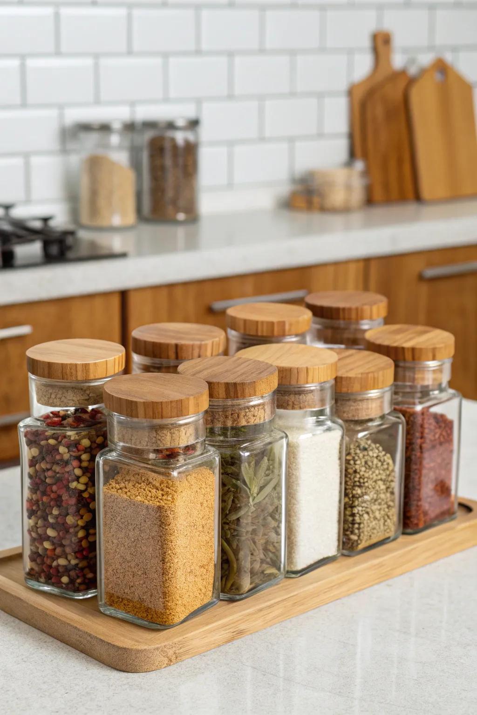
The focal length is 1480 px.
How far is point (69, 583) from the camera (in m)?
0.673
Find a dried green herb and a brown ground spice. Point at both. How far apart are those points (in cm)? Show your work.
Dried green herb: at (250, 519), depth ≈ 66.4 cm
Brown ground spice: at (159, 542), depth ≈ 62.6 cm
Difference in the image plane ≈ 4.0 cm
Depth difference = 66.4 - 62.6 = 3.8 cm
Distance = √(difference in the image plane² + depth difference²) = √(4.0² + 3.8²) = 5.5 cm
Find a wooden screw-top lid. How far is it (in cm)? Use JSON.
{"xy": [156, 395], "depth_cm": 63.0}
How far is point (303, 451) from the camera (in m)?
0.689
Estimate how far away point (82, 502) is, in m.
0.662
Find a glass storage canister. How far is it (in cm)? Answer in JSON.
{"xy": [64, 461], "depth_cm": 66.0}
